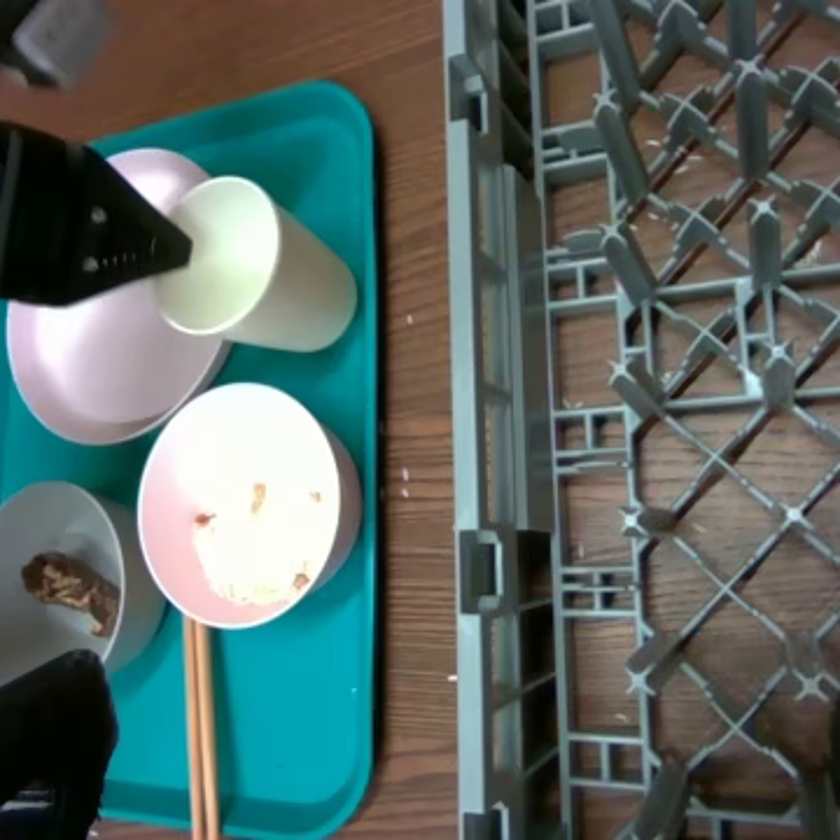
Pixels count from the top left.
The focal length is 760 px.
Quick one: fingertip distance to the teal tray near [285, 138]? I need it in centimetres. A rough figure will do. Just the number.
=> 43
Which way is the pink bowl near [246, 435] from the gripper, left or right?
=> left
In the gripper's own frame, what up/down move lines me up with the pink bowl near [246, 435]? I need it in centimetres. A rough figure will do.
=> down: 10
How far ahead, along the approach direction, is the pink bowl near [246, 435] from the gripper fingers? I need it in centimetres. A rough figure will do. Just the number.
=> 29
